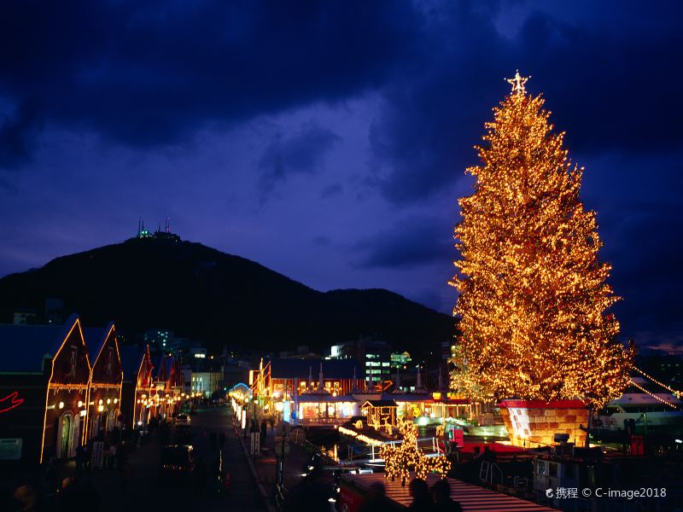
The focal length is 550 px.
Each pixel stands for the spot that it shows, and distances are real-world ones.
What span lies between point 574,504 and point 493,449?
23.1 feet

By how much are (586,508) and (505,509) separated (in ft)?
16.5

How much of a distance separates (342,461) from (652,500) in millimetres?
14750

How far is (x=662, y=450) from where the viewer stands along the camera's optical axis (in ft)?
73.6

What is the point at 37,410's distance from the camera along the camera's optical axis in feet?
93.5

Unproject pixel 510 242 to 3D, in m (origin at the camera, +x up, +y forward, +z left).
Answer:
(0.63, 26.08, -8.02)

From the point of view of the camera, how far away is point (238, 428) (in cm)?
5650

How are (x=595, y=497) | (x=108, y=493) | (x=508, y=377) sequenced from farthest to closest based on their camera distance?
(x=508, y=377)
(x=108, y=493)
(x=595, y=497)

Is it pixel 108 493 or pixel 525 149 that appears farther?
pixel 525 149

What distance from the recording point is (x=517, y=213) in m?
26.6

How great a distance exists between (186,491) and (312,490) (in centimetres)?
1766

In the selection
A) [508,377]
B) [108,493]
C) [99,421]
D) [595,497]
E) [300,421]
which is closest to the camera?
[595,497]

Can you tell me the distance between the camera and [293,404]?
5878 centimetres

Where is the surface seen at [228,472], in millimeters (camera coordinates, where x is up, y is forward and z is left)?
(-10485, 26703, 5480)

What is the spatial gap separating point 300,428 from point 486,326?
28892 mm

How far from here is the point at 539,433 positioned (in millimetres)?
24906

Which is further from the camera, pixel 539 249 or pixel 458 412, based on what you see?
pixel 458 412

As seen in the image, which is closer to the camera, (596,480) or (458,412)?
(596,480)

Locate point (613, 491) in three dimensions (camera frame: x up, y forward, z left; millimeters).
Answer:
(-6041, 14156, -6984)

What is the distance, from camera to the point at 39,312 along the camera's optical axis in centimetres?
5656

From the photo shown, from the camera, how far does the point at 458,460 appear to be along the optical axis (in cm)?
1994

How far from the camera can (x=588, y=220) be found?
1019 inches

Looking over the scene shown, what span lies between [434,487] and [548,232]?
20062 millimetres
